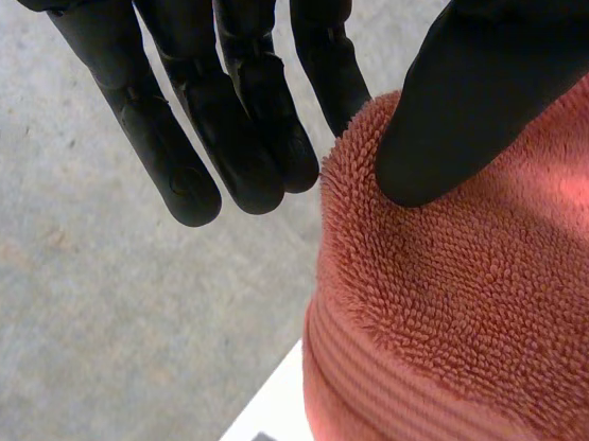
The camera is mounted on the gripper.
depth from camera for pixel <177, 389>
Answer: 68.0 cm.
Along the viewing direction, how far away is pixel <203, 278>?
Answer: I'd say 69.4 cm.
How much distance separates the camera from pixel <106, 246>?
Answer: It's 64.5 cm away.
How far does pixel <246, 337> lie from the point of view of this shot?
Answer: Depth: 71.8 cm.
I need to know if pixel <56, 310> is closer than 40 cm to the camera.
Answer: no
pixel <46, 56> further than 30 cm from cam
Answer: yes
